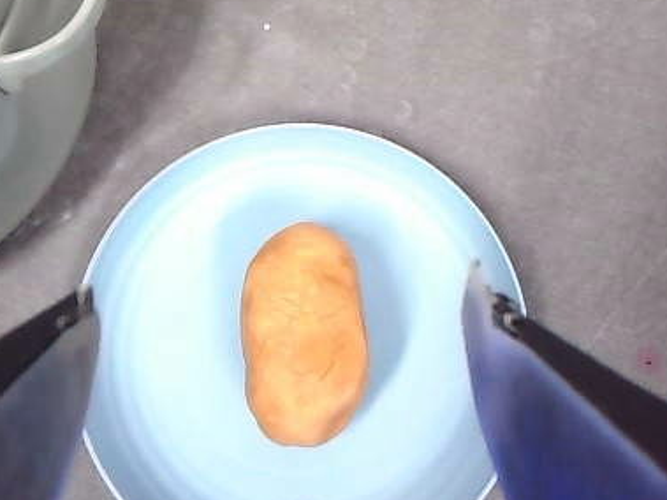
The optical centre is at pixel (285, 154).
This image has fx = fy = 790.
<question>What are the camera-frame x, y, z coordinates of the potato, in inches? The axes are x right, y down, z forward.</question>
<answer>(0.2, 2.5, 12.3)</answer>
